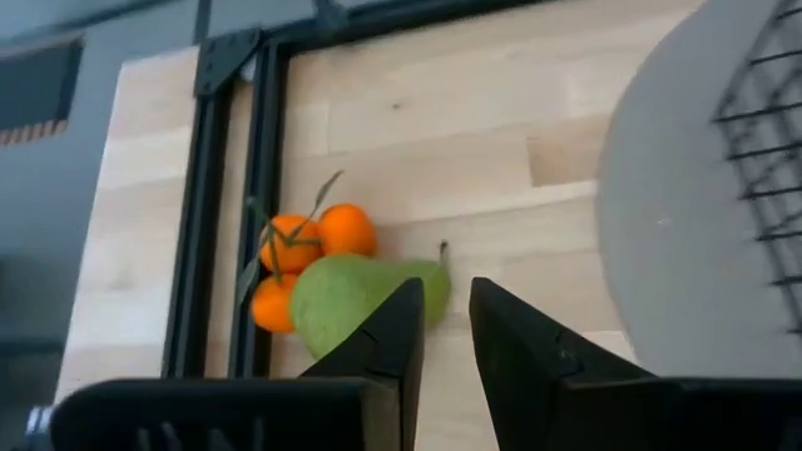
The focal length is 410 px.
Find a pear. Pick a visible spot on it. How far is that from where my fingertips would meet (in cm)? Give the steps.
Where the fingertips would meet: at (442, 300), depth ≈ 11.0 cm
Pear: at (346, 282), depth ≈ 21.8 cm
Ahead = object depth - fingertip depth = 21.8 - 11.0 = 10.8 cm
Right of the fingertips ≈ -4.1 cm
Down from the fingertips ≈ 0.9 cm
Total distance = √(ahead² + right² + down²) = √(10.8² + (-4.1)² + 0.9²) = 11.6 cm
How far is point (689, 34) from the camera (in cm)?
28.0
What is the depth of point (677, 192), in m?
0.253
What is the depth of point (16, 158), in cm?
136.3
